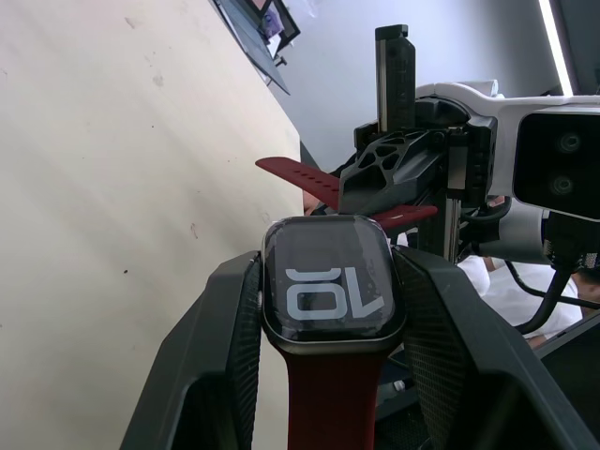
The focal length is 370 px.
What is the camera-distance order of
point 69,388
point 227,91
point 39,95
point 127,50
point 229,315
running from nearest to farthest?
point 229,315 < point 69,388 < point 39,95 < point 127,50 < point 227,91

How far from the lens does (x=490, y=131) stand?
0.477 ft

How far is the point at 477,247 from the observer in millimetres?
325

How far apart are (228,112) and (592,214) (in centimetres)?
28.1

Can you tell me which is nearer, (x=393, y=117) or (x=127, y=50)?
(x=393, y=117)

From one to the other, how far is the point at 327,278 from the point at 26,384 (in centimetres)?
8.7

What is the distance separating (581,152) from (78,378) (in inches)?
7.37

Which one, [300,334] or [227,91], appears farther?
[227,91]

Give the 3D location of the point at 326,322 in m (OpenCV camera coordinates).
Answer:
(0.006, 0.021, 0.080)

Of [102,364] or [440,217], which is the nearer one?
[102,364]

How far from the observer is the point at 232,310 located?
6.9cm

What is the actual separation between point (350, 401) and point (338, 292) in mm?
26

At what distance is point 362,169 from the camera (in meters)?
0.13

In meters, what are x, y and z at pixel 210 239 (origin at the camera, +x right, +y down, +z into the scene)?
(-0.051, 0.008, 0.210)

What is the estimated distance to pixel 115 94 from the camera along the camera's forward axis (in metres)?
0.20

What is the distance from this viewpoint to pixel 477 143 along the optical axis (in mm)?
148

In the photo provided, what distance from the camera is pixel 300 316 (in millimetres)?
81

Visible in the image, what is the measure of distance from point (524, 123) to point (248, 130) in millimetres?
262

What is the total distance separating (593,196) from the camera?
0.437 ft

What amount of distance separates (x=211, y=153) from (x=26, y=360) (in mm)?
185

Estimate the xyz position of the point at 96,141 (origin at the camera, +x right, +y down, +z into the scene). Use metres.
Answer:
(-0.093, -0.038, 0.167)

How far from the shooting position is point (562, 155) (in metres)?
0.14

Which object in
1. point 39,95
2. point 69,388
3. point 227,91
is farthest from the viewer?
point 227,91
